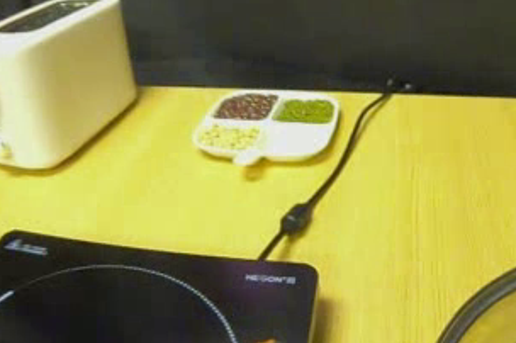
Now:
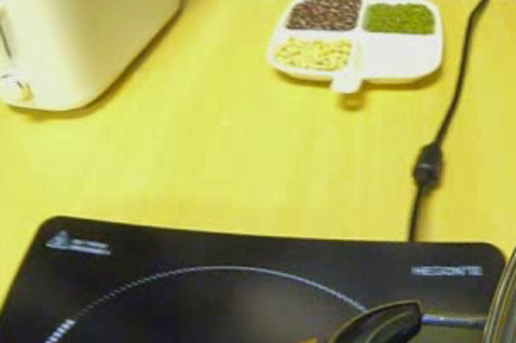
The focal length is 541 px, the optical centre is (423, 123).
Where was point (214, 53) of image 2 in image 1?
[156, 134]
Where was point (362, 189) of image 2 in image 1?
[244, 234]
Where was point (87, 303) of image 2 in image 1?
[18, 286]
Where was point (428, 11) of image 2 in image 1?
[330, 105]
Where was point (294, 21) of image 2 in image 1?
[220, 112]
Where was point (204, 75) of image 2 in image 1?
[145, 150]
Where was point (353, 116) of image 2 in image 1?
[252, 184]
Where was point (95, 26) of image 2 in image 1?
[64, 104]
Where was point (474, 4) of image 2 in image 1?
[373, 99]
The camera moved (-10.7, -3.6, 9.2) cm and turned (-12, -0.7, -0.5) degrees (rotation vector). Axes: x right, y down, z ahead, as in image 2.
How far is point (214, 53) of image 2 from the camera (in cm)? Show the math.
Match in image 1: (156, 134)
Lens distortion: too large to triangulate
Depth ~ 48.2 cm
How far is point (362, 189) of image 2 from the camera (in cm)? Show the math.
Match in image 1: (244, 234)
Lens distortion: too large to triangulate
Depth ~ 35.5 cm
